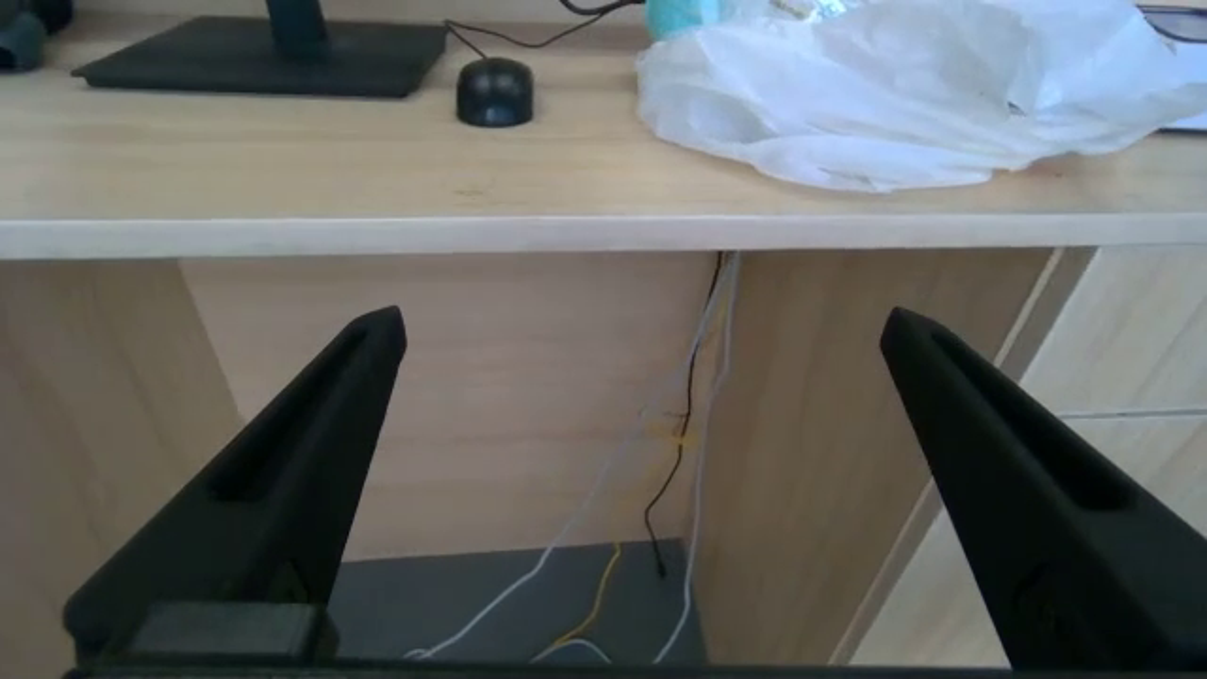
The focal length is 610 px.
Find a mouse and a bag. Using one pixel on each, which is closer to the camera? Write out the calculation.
Mouse: at (496, 85), depth ≈ 39.2 cm
Bag: at (911, 93), depth ≈ 30.7 cm
Compare the depths: 30.7 < 39.2
Closer to the camera: bag
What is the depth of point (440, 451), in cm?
103.9
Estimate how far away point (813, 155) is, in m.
0.331
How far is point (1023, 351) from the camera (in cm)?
39.8
